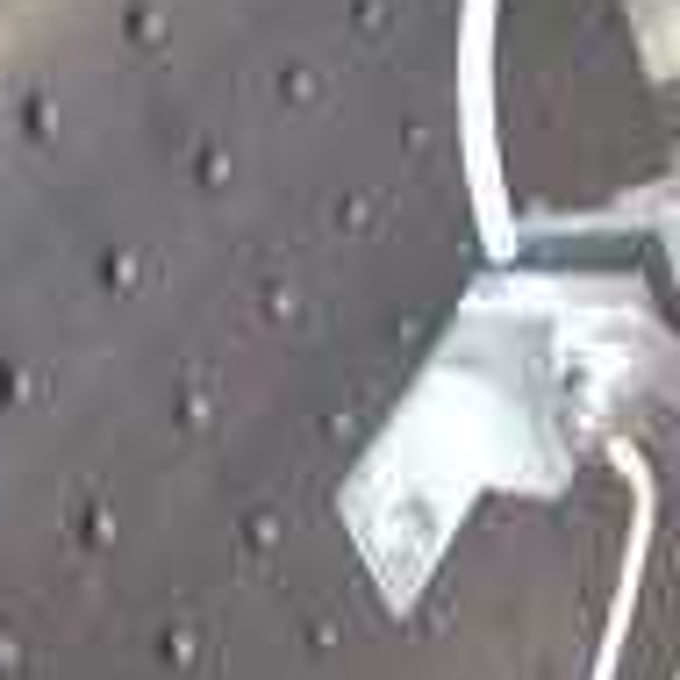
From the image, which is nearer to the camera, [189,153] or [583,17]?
[189,153]

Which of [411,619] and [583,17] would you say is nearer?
[411,619]

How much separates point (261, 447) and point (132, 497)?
2.8cm

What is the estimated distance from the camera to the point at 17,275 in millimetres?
119

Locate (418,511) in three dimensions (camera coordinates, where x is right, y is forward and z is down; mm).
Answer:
(18, 169, 29)

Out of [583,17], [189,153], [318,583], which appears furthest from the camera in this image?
[583,17]

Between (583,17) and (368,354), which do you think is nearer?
(368,354)

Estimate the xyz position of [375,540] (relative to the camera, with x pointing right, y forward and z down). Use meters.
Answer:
(0.008, 0.164, 0.033)

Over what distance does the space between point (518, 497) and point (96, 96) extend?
0.432 feet

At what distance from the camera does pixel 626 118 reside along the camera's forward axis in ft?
0.758

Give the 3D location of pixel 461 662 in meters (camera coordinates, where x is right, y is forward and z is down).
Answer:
(0.031, 0.186, 0.062)

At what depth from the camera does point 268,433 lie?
15.0 centimetres

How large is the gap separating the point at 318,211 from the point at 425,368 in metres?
0.039

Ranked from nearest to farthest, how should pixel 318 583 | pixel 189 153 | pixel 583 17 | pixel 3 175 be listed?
pixel 3 175, pixel 189 153, pixel 318 583, pixel 583 17

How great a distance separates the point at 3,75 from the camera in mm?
116

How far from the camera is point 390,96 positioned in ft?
0.551

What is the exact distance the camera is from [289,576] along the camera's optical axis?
153 mm

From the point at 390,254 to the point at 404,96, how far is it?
0.028 m

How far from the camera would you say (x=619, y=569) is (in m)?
0.233

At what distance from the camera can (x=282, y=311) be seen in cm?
15.2

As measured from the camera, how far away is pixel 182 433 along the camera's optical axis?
138 millimetres

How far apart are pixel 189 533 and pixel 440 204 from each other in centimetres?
8.3

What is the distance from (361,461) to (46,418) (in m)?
0.069
